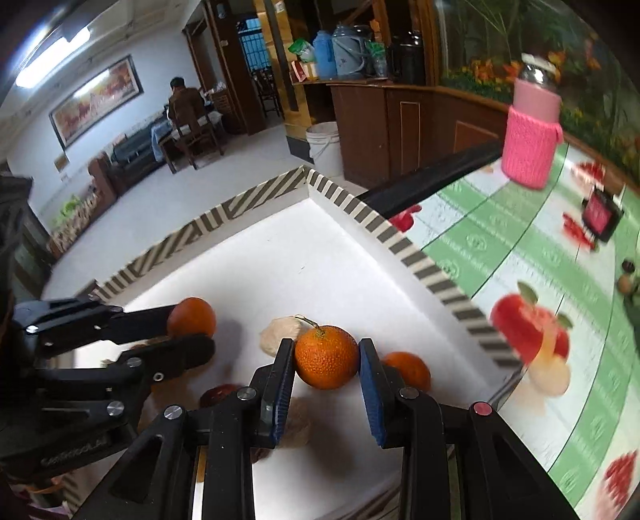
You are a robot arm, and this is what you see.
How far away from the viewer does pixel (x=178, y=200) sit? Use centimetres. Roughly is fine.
205 cm
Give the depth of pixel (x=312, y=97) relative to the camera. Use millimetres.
1435 mm
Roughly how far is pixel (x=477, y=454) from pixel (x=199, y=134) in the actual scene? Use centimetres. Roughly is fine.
325 cm
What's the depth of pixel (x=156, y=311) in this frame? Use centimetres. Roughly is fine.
12 cm
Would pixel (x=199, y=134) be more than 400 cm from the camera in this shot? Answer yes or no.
no
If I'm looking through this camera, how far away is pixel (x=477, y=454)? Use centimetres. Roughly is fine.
5 cm
